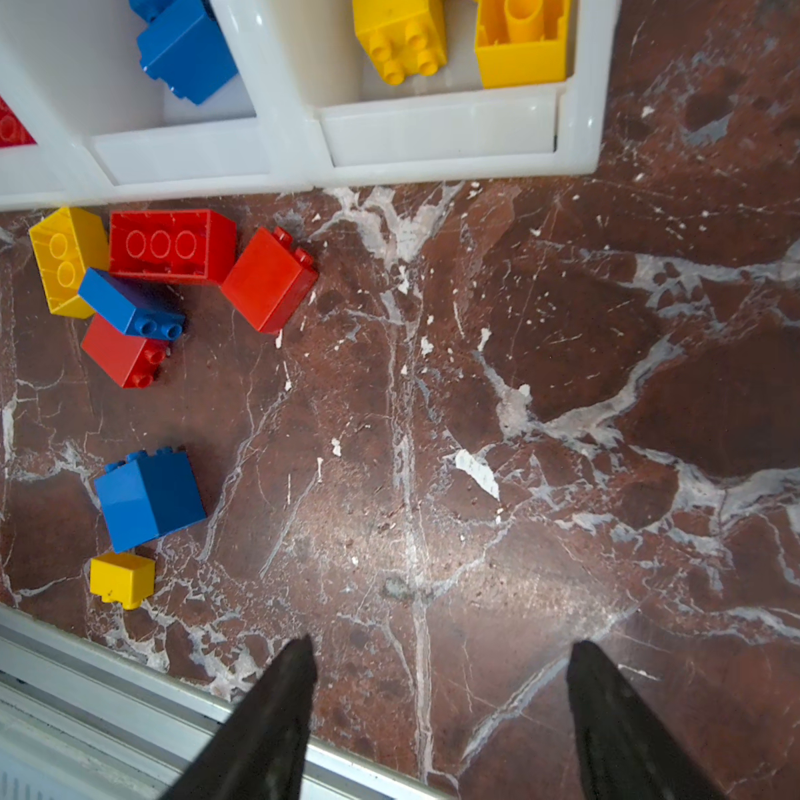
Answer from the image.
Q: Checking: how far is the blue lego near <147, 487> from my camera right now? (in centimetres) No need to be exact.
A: The depth is 23 cm.
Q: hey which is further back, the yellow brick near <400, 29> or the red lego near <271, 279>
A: Farther: the red lego
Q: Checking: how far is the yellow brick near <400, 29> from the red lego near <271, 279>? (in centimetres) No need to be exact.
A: ~11 cm
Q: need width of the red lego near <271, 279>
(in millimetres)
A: 36 mm wide.
